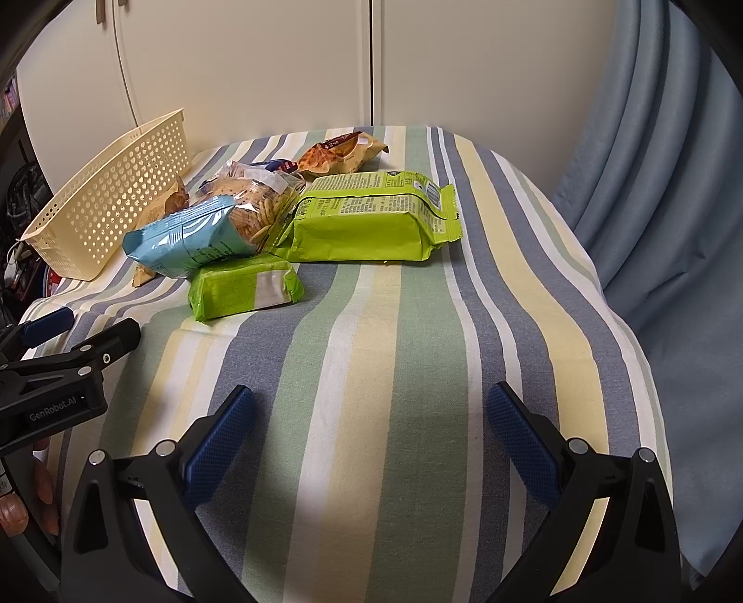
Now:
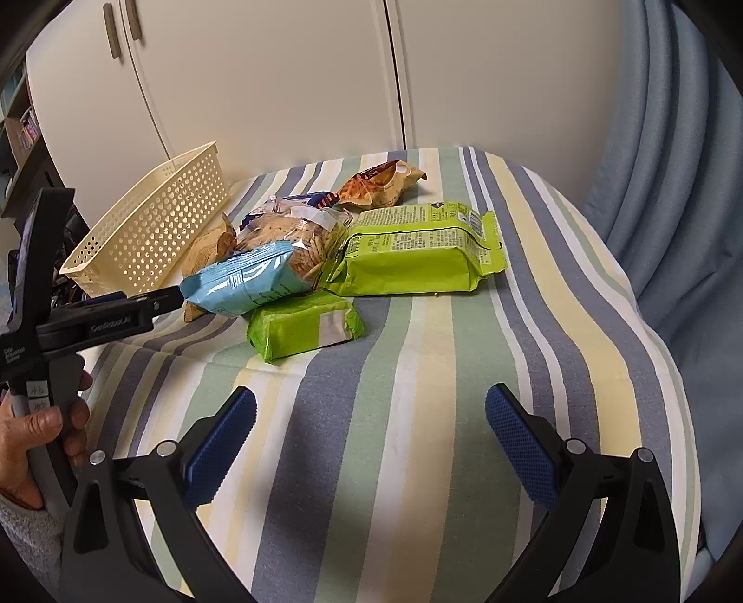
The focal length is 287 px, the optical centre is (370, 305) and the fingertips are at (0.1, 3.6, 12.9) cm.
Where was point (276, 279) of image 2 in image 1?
[215, 235]
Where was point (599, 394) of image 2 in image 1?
[558, 373]
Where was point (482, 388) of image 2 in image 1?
[426, 358]
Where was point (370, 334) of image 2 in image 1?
[312, 299]
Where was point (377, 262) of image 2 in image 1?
[325, 225]
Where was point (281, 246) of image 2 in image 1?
[222, 202]
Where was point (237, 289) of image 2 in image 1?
[177, 245]
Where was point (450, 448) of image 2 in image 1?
[385, 421]
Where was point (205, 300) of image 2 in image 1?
[145, 256]
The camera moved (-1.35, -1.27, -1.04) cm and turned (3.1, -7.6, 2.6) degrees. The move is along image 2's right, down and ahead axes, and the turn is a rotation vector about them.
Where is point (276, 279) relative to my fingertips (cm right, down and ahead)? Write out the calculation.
Match in image 1: (215, 235)
Lens distortion: too large to triangulate
Depth ≈ 16.6 cm
Right of the camera ≈ -5.7 cm
Down from the camera ≈ -1.6 cm
From the fingertips = (right, down, depth) − fingertips = (-5.7, -1.6, 16.6) − (0.1, 3.6, 12.9) = (-5.8, -5.2, 3.7) cm
Between the fingers? no
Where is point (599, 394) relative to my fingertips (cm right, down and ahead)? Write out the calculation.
Match in image 1: (558, 373)
Lens distortion: too large to triangulate
Depth ≈ 11.0 cm
Right of the camera ≈ 12.1 cm
Down from the camera ≈ 4.7 cm
From the fingertips = (right, down, depth) − fingertips = (12.1, 4.7, 11.0) − (0.1, 3.6, 12.9) = (12.0, 1.1, -1.9) cm
Between the fingers? no
